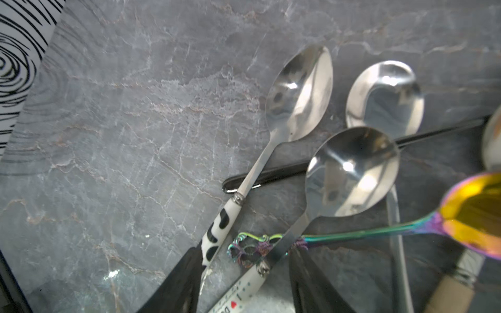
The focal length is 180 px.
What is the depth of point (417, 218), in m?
0.09
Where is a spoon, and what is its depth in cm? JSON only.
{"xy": [298, 98], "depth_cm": 11.2}
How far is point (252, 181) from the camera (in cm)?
12.0
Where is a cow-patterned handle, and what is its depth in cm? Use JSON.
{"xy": [218, 230], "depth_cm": 11.5}
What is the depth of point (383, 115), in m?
0.10
